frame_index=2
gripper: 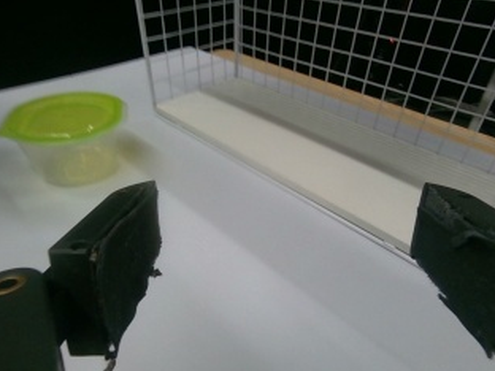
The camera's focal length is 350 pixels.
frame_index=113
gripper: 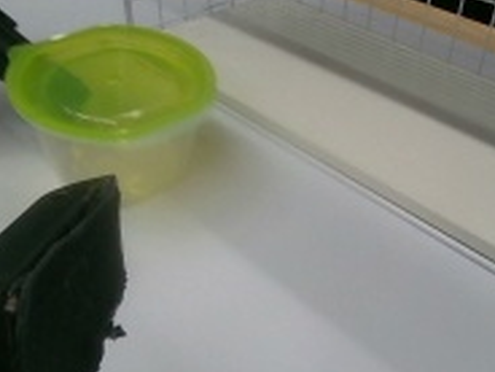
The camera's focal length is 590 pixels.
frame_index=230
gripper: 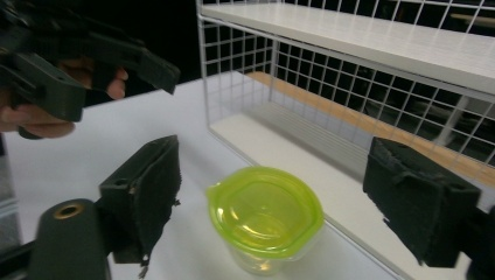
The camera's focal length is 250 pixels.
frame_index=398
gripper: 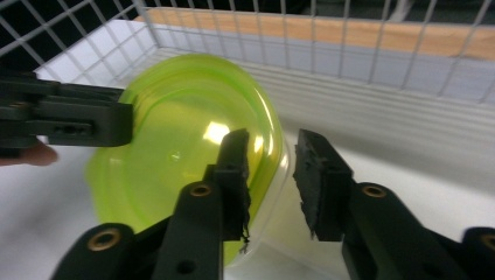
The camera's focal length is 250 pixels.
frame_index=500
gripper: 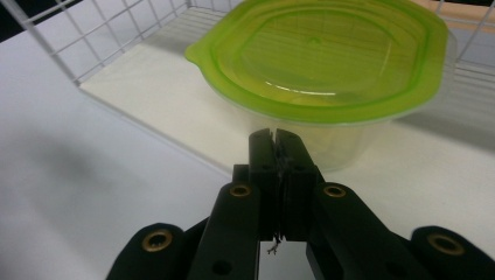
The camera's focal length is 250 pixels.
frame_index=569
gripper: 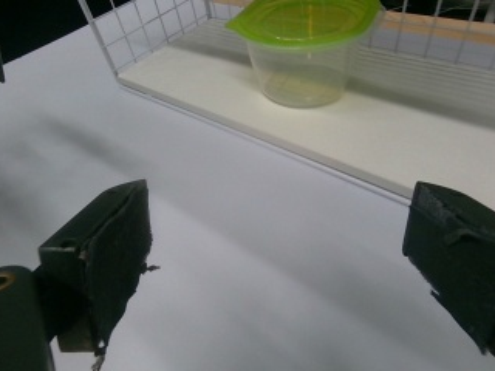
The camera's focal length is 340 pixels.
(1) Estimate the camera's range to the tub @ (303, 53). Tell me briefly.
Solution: 22.6 cm.
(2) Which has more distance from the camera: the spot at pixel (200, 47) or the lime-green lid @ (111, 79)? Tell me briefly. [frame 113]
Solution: The spot at pixel (200, 47) is the more distant one.
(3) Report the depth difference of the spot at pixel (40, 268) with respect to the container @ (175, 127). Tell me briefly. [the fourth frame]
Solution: 3.7 cm farther.
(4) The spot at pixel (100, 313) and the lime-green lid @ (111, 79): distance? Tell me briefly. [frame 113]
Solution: 27.7 cm
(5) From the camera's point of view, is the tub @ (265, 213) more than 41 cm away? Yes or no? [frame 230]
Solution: No
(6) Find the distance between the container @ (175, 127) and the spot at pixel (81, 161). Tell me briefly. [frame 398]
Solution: Roughly 16.1 cm.
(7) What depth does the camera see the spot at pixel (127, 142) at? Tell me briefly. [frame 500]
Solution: It's roughly 19.4 cm from the lens.
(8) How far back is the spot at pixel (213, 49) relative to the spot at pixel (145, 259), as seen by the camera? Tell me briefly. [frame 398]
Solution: Approximately 24.0 cm.
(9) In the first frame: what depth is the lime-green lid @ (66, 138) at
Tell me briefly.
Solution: Estimated at 30.3 cm.
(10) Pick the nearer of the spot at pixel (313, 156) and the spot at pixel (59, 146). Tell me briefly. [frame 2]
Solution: The spot at pixel (59, 146) sits closer.
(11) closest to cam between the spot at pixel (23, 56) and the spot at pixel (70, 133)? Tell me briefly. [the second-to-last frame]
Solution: The nearer one is the spot at pixel (70, 133).
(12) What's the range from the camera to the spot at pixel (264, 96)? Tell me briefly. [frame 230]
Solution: Estimated at 54.3 cm.
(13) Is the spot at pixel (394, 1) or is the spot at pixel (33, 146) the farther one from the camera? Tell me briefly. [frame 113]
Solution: The more distant is the spot at pixel (394, 1).
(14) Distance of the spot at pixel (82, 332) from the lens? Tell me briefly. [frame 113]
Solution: Its depth is about 8.1 cm.
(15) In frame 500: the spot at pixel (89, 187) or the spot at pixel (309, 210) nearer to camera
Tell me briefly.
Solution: That would be the spot at pixel (309, 210).
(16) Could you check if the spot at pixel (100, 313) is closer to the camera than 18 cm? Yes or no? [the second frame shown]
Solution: Yes
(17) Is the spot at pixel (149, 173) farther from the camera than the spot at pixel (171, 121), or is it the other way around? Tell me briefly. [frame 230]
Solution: The spot at pixel (171, 121) is deeper.
